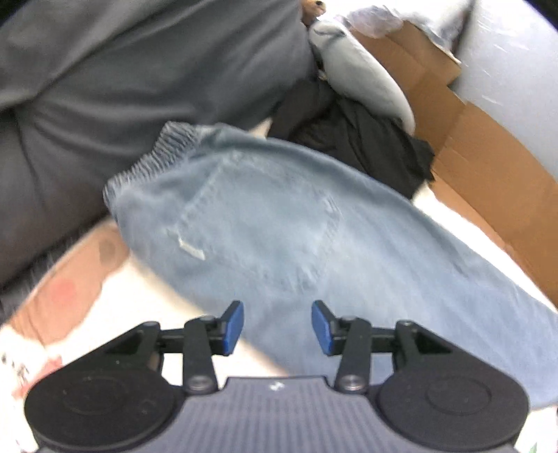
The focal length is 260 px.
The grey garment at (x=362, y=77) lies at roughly 34.3 centimetres from the camera.
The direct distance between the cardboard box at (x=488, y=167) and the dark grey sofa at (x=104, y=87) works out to 86.8 centimetres.
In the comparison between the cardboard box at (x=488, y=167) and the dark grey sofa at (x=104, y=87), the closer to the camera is the dark grey sofa.
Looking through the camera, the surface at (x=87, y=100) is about 21.7 centimetres away.
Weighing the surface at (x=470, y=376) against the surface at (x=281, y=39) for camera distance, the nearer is the surface at (x=470, y=376).
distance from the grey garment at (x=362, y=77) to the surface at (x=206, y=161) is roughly 29.3 centimetres
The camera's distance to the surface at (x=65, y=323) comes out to 23.9 centimetres.
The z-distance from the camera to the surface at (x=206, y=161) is 27.8 centimetres.
